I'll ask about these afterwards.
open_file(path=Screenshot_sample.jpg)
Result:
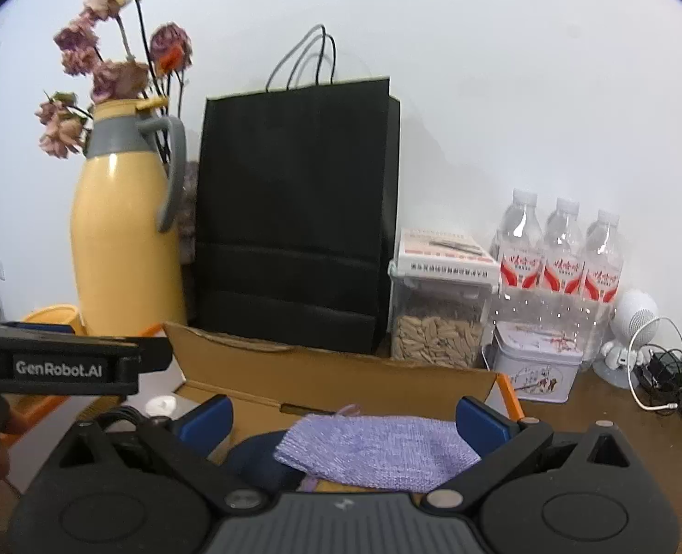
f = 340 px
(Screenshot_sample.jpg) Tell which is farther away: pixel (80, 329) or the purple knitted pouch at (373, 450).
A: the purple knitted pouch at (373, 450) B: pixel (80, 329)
B: pixel (80, 329)

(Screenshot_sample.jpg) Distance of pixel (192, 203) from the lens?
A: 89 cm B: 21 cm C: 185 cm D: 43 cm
D: 43 cm

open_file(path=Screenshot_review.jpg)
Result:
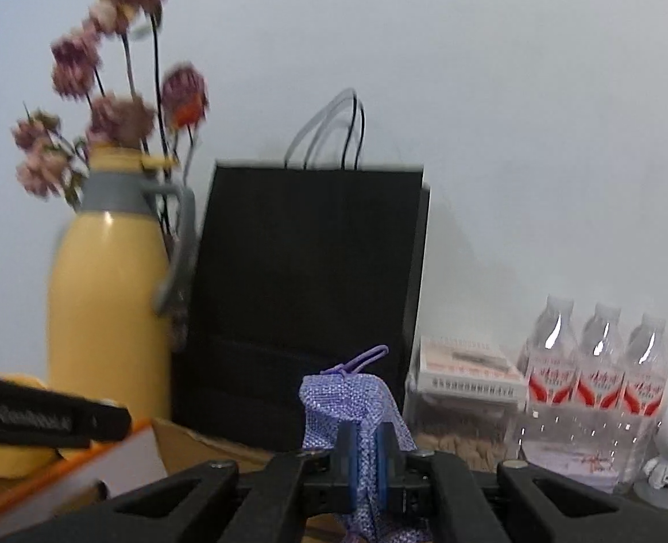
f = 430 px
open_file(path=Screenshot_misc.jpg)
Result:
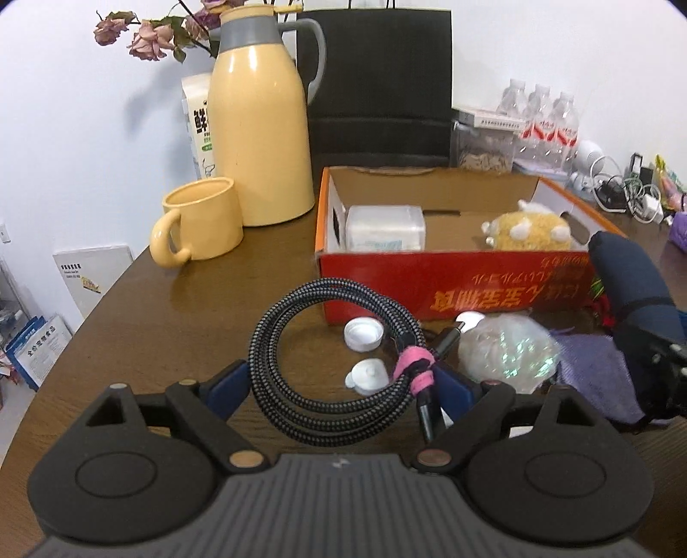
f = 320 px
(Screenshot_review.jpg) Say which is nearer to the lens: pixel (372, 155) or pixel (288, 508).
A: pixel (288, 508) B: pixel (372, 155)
A: pixel (288, 508)

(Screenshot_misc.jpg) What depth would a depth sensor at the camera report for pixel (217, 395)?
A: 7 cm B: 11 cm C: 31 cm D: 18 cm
B: 11 cm

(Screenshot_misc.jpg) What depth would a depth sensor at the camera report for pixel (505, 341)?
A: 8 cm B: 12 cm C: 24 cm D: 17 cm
D: 17 cm

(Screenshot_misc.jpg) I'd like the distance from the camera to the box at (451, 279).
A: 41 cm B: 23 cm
B: 23 cm

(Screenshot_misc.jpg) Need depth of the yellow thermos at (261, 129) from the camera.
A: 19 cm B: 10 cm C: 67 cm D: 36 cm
D: 36 cm

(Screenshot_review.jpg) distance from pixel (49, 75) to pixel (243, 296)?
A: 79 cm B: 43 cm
A: 79 cm

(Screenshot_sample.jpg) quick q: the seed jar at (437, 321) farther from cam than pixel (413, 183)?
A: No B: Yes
A: No

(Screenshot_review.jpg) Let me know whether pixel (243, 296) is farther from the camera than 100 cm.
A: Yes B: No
B: No

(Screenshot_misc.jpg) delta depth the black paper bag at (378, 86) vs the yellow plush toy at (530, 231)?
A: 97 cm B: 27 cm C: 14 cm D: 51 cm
C: 14 cm

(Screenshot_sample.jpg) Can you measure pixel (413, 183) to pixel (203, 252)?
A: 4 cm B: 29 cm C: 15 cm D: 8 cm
B: 29 cm

